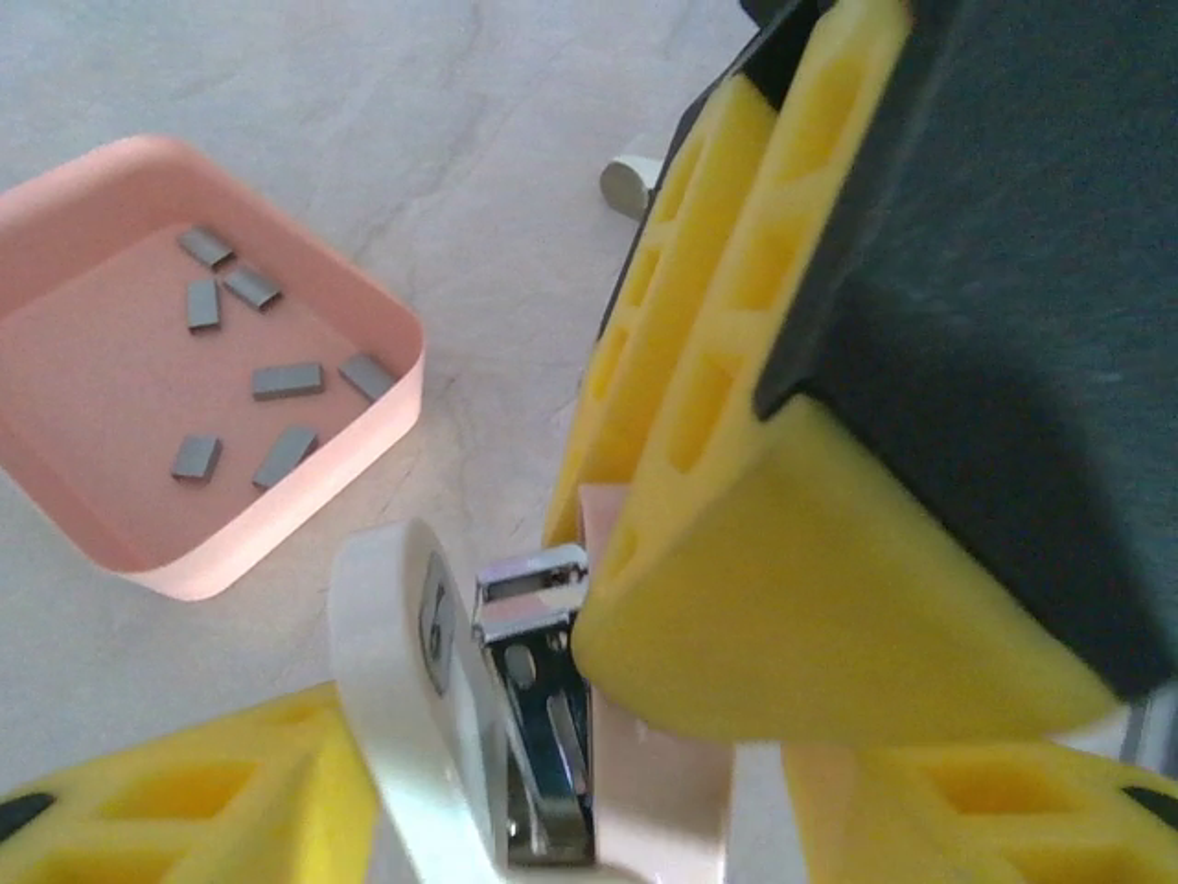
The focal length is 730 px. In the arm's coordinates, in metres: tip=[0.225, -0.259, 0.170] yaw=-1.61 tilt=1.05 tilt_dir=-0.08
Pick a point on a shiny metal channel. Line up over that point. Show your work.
Shiny metal channel: pixel (543, 721)
Spot straight below the gripper: (584, 718)
Error right in the image ≈ -0.006 m
Error up in the image ≈ -0.004 m
Image right, in the arm's axes = (cos(yaw), sin(yaw)) = (cos(-1.61), sin(-1.61)) = (-0.039, -0.999)
Image up, in the arm's axes = (-sin(yaw), cos(yaw)) = (0.999, -0.039)
Move = error right × image right + error up × image up = -0.006 × (-0.039, -0.999) + (-0.004) × (0.999, -0.039) = (-0.004, 0.006) m
New position = tip + move = (0.225, -0.259) + (-0.004, 0.006) = (0.221, -0.253) m
Length of the move = √((-0.004)² + 0.006²) = 0.007 m
Lined up already (within 0.02 m)? 0.007 < 0.02, so yes
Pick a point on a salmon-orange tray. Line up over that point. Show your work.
Salmon-orange tray: pixel (278, 535)
Spot straight below the gripper: (584, 718)
Error right in the image ≈ -0.098 m
Error up in the image ≈ 0.092 m
Image right, in the arm's axes = (cos(yaw), sin(yaw)) = (cos(-1.61), sin(-1.61)) = (-0.039, -0.999)
Image up, in the arm's axes = (-sin(yaw), cos(yaw)) = (0.999, -0.039)
Move = error right × image right + error up × image up = -0.098 × (-0.039, -0.999) + 0.092 × (0.999, -0.039) = (0.096, 0.094) m
New position = tip + move = (0.225, -0.259) + (0.096, 0.094) = (0.321, -0.165) m
Length of the move = √(0.096² + 0.094²) = 0.134 m
Lined up already (within 0.02 m)? 0.134 ≥ 0.02, so no
